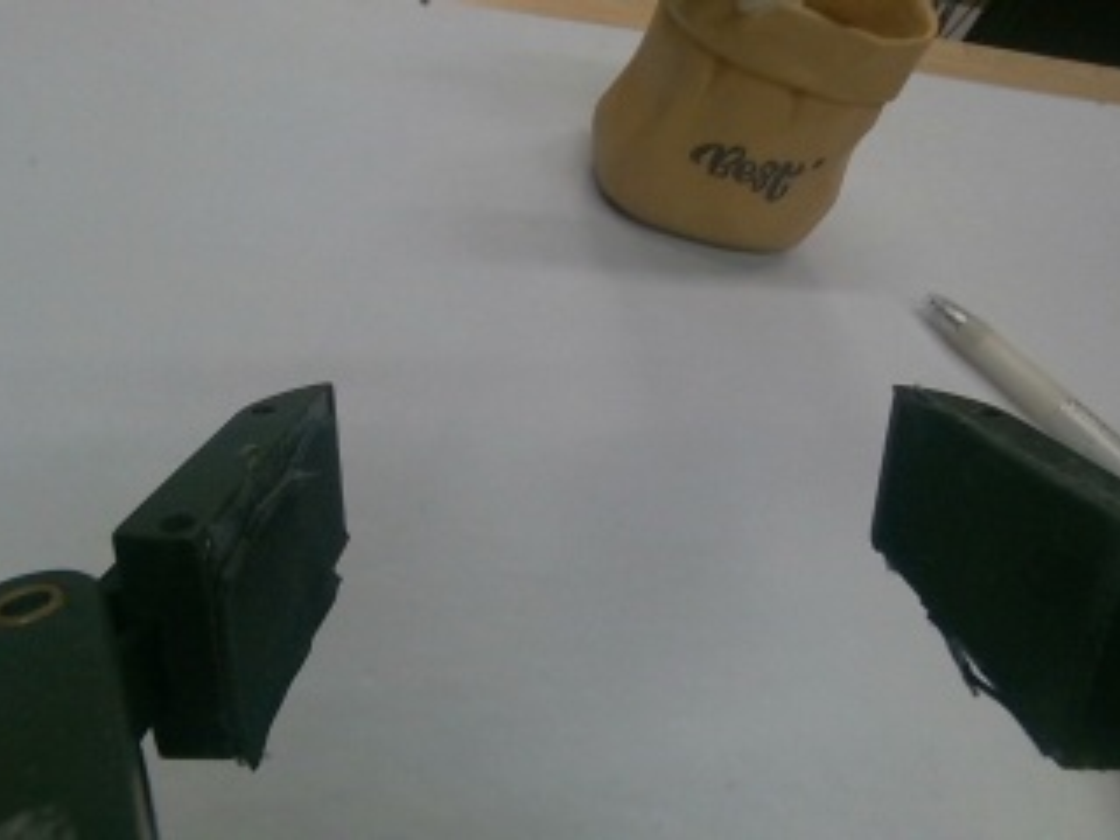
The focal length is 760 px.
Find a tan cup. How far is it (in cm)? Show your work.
Location: (736, 113)
Edge pixels: (596, 126), (869, 126)
Span in pixels = 869 − 596 = 273 px
Physical span ≈ 8.3 cm
Distance = focal length × physical span ÷ span in pixels = 760 × 8.3 ÷ 273 = 23.1 cm
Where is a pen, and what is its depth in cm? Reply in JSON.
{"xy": [1044, 400], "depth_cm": 24.0}
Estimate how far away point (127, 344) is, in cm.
17.7
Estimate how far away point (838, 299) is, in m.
0.260
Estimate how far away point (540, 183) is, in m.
0.258
